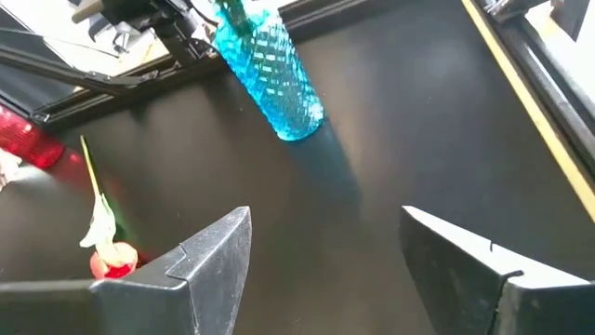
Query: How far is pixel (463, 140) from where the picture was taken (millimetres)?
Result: Close to 234 mm.
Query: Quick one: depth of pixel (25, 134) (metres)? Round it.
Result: It's about 0.45 m away.
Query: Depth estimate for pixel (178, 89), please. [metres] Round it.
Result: I'd say 0.46 m.
